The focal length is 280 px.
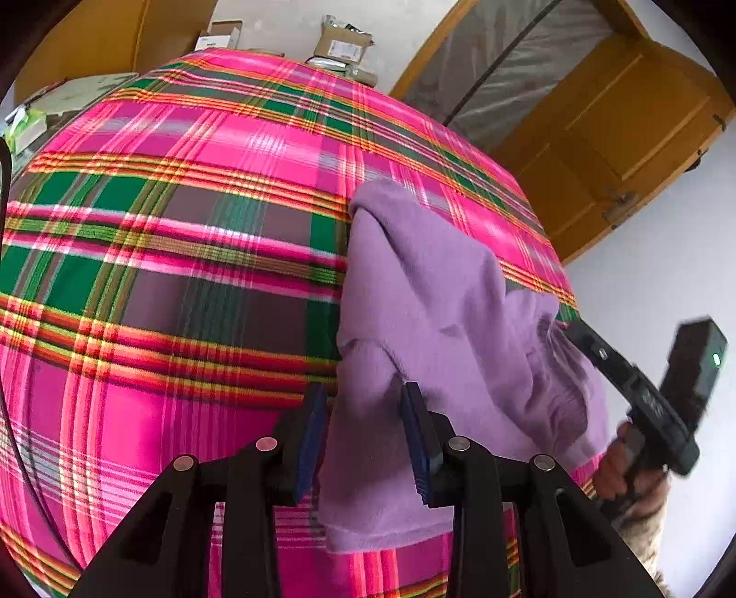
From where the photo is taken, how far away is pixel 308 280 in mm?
176

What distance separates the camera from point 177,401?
0.110m

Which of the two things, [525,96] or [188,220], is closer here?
[188,220]

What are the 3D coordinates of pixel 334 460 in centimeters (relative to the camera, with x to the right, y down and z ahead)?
(-1.4, 6.3, 11.3)

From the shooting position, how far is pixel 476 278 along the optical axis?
189 mm

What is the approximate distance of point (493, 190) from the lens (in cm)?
43.6

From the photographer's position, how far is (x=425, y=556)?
0.405 ft

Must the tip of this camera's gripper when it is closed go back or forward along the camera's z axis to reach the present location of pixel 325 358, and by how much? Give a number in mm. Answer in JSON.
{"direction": "forward", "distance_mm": 27}

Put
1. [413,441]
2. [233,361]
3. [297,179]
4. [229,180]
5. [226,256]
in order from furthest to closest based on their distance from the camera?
[297,179] > [229,180] > [226,256] > [233,361] > [413,441]

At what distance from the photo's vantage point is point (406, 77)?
0.950m

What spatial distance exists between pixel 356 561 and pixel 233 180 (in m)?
0.264

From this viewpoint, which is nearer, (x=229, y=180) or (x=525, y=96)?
(x=229, y=180)

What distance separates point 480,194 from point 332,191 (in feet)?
0.906

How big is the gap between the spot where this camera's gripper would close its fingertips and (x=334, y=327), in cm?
5.2

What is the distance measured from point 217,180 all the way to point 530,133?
1784mm

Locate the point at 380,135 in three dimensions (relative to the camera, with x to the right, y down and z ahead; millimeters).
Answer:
(19, -243, 326)

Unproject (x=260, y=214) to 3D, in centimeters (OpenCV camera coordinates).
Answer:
(-7.4, -7.2, 18.0)

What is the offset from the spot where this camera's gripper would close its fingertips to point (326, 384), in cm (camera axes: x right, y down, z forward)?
(-2.1, 0.2, 2.0)

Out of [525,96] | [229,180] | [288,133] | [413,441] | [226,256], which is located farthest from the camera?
[525,96]

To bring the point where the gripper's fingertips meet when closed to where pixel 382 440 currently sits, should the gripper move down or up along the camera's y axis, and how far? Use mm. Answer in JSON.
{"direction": "down", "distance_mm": 20}

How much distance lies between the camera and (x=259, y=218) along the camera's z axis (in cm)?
17.8

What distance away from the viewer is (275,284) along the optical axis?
0.164 meters

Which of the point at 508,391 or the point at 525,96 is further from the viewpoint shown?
the point at 525,96

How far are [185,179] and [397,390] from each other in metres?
0.205

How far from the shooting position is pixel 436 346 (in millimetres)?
159

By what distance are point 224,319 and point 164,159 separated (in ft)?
0.509

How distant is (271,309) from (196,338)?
4.6 centimetres
